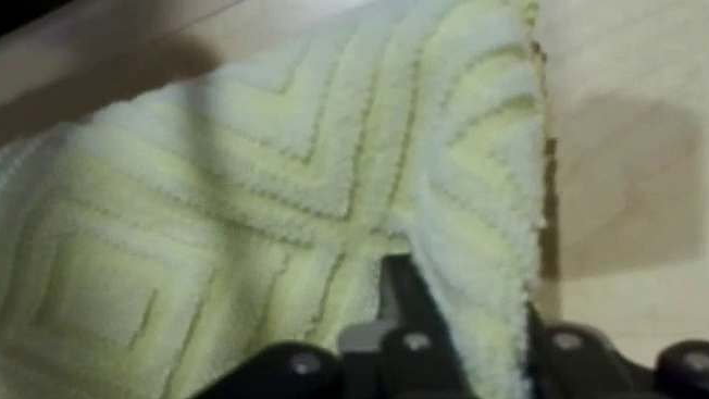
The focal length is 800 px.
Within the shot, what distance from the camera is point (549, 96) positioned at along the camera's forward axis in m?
0.193

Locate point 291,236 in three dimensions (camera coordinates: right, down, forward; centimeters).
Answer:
(-1.4, 0.8, 17.9)

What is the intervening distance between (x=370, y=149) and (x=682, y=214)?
74mm

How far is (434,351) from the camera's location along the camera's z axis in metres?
0.124

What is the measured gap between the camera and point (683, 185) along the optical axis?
0.187 m

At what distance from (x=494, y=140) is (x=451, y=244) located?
0.85 inches

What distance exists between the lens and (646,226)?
0.615 feet

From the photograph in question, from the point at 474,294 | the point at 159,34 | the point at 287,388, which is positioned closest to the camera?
the point at 287,388

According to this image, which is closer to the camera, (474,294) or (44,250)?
(474,294)

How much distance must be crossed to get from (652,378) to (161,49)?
147 mm

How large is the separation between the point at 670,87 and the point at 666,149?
0.014 m

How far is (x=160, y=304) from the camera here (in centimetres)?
18.4

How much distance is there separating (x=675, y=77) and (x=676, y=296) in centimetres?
5.0

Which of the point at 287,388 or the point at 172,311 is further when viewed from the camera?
the point at 172,311

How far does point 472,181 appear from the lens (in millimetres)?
150

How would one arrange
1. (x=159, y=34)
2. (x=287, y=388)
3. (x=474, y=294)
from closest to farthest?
(x=287, y=388)
(x=474, y=294)
(x=159, y=34)

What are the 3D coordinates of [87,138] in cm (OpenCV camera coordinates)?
(-6.3, -1.4, 18.7)

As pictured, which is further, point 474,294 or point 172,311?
point 172,311

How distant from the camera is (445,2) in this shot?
0.546ft

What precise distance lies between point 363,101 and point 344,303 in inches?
1.76

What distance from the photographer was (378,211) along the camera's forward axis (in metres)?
0.172

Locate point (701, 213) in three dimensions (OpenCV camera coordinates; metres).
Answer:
(0.078, 0.003, 0.186)

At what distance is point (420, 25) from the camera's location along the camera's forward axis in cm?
16.8
